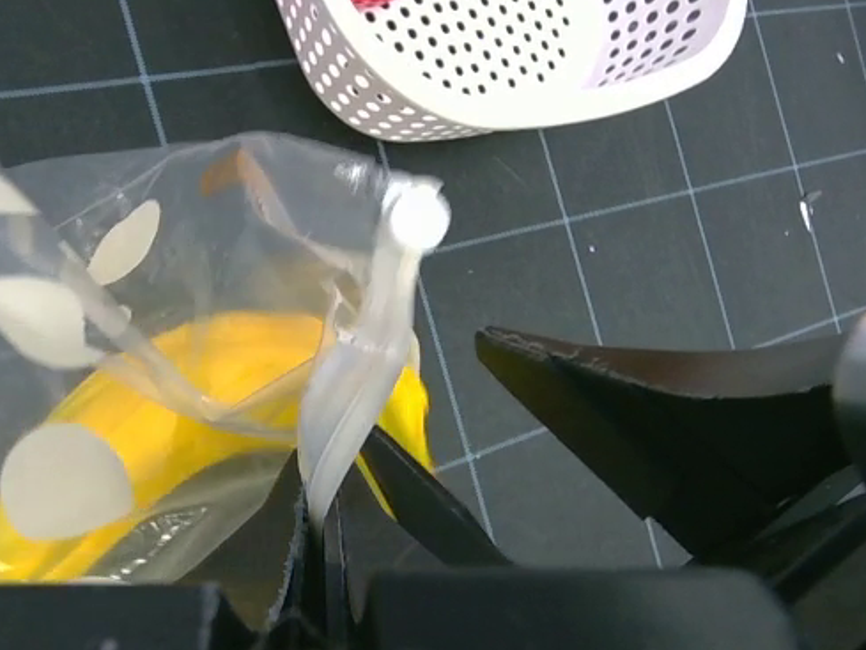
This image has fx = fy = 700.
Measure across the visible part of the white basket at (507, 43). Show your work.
Actual span ≈ 21.0 cm
Edge pixels: (294, 48), (732, 48)
Span in the image = 732 − 294 = 438 px
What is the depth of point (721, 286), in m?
0.438
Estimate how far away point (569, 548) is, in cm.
37.9
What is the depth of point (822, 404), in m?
0.107
